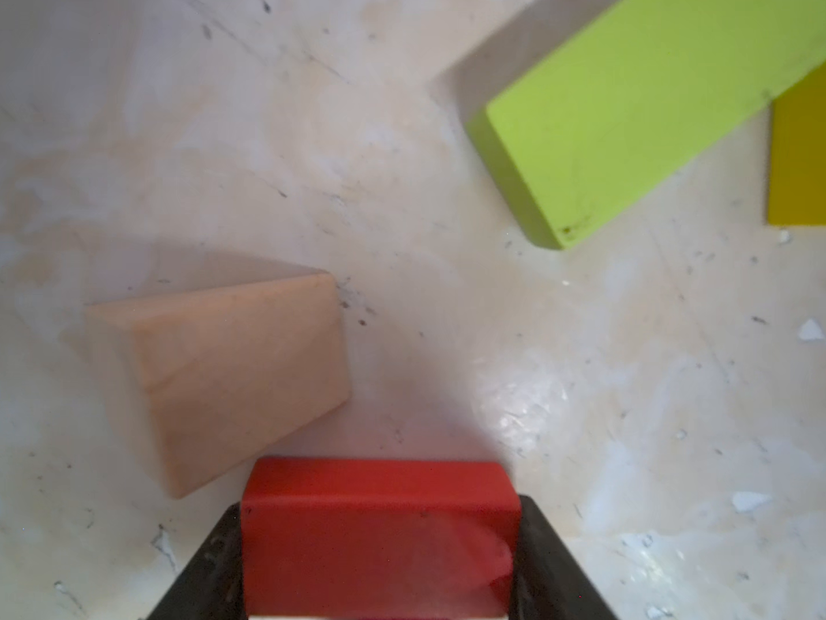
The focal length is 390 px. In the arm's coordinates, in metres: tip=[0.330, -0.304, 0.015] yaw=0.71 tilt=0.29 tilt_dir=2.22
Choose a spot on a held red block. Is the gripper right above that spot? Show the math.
Held red block: pixel (375, 544)
Spot straight below the gripper: (370, 525)
Error right in the picture: about 0.002 m
Error up in the picture: about 0.005 m (measured in the arm's xy plane; from this camera angle, the point appears below the landing spot)
Picture right, in the arm's axes = (cos(yaw), sin(yaw)) = (cos(0.71), sin(0.71)) = (0.758, 0.652)
Picture up, in the arm's axes = (-sin(yaw), cos(yaw)) = (-0.652, 0.758)
Move = error right * picture right + error up * picture up = 0.002 * (0.758, 0.652) + 0.005 * (-0.652, 0.758) = (-0.002, 0.005) m
New position = tip + move = (0.330, -0.304) + (-0.002, 0.005) = (0.328, -0.299) m
Distance to move = sqrt((-0.002)^2 + 0.005^2) = 0.005 m
Lined up (within 0.02 m)? 0.005 < 0.02, so yes
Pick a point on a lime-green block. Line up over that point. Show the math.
Lime-green block: pixel (664, 99)
Spot straight below the gripper: (370, 525)
Error right in the picture: about 0.052 m
Error up in the picture: about 0.088 m
Picture right, in the arm's axes = (cos(yaw), sin(yaw)) = (cos(0.71), sin(0.71)) = (0.758, 0.652)
Picture up, in the arm's axes = (-sin(yaw), cos(yaw)) = (-0.652, 0.758)
Move = error right * picture right + error up * picture up = 0.052 * (0.758, 0.652) + 0.088 * (-0.652, 0.758) = (-0.018, 0.101) m
New position = tip + move = (0.330, -0.304) + (-0.018, 0.101) = (0.312, -0.203) m
Distance to move = sqrt((-0.018)^2 + 0.101^2) = 0.103 m
Already lined up (within 0.02 m)? 0.103 >= 0.02, so no
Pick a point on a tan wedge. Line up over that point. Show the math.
Tan wedge: pixel (225, 376)
Spot straight below the gripper: (370, 525)
Error right in the picture: about -0.025 m
Error up in the picture: about 0.043 m
Picture right, in the arm's axes = (cos(yaw), sin(yaw)) = (cos(0.71), sin(0.71)) = (0.758, 0.652)
Picture up, in the arm's axes = (-sin(yaw), cos(yaw)) = (-0.652, 0.758)
Move = error right * picture right + error up * picture up = -0.025 * (0.758, 0.652) + 0.043 * (-0.652, 0.758) = (-0.047, 0.016) m
New position = tip + move = (0.330, -0.304) + (-0.047, 0.016) = (0.283, -0.288) m
Distance to move = sqrt((-0.047)^2 + 0.016^2) = 0.050 m
Already lined up (within 0.02 m)? 0.050 >= 0.02, so no
